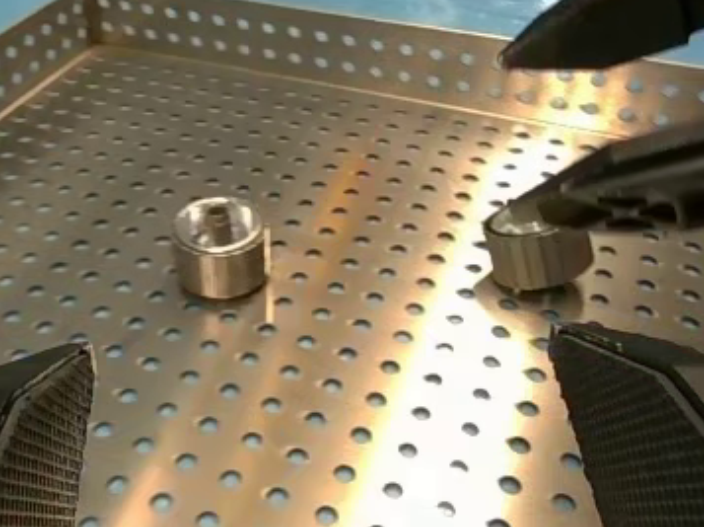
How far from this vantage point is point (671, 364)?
0.086m

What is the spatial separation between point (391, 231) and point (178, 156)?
103 mm

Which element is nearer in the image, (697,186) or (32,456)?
(32,456)

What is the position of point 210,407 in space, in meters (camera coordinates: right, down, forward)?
(-0.043, 0.044, 0.235)

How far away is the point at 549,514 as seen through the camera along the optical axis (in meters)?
0.216

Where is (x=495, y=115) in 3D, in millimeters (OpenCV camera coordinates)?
(67, -70, 374)

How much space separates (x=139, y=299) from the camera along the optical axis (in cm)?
26.8

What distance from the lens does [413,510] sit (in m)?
0.215

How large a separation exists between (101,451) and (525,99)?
249 mm

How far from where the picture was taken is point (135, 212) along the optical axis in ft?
0.998

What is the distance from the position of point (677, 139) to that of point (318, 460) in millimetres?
130

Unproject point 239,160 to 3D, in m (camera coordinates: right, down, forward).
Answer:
(-0.049, -0.045, 0.338)

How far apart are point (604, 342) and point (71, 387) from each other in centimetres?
6.7

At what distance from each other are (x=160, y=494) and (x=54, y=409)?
13.6cm

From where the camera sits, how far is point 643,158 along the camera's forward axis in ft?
0.697

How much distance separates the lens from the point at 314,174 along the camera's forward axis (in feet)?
1.086

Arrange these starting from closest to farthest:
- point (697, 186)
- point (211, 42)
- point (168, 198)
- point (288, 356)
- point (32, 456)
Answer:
1. point (32, 456)
2. point (697, 186)
3. point (288, 356)
4. point (168, 198)
5. point (211, 42)

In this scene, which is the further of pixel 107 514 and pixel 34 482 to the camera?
pixel 107 514

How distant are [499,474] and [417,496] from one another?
2.5 cm

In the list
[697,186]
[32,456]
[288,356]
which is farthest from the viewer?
[288,356]

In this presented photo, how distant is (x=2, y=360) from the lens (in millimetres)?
245

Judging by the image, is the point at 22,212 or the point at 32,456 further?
the point at 22,212

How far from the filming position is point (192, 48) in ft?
1.326
